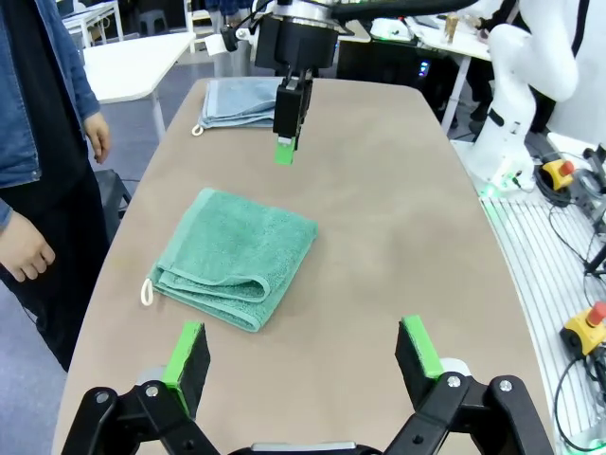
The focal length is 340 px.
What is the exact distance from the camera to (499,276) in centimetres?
45.2

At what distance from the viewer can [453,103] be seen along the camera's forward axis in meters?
1.91

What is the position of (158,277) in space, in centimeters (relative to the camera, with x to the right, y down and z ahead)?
(-18.6, 5.6, 41.9)

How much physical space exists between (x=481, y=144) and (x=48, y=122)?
0.94m

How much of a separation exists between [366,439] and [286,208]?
13.44 inches

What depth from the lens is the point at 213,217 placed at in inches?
18.64

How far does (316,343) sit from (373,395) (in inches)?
3.48

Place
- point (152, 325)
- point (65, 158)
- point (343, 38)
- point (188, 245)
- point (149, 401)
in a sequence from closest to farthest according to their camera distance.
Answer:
point (149, 401), point (152, 325), point (188, 245), point (65, 158), point (343, 38)

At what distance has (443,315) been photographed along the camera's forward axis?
40.8 cm

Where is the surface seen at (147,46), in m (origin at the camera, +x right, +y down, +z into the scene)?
(-0.593, -0.718, 1.094)

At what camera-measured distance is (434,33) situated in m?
1.62

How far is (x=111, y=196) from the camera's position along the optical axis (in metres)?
1.22

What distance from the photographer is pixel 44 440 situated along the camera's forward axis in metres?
0.90

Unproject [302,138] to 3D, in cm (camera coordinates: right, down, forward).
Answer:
(0.2, -18.3, 64.6)

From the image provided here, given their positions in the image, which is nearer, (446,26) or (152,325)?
(152,325)

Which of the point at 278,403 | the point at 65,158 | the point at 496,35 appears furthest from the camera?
the point at 496,35

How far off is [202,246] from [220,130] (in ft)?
1.01

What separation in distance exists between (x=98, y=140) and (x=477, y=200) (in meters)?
0.74

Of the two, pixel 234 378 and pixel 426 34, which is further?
pixel 426 34

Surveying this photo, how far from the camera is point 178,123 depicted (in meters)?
0.68

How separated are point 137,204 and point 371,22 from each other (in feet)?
5.77

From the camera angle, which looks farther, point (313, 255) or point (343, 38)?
point (343, 38)

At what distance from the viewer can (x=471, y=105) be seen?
2.60 m
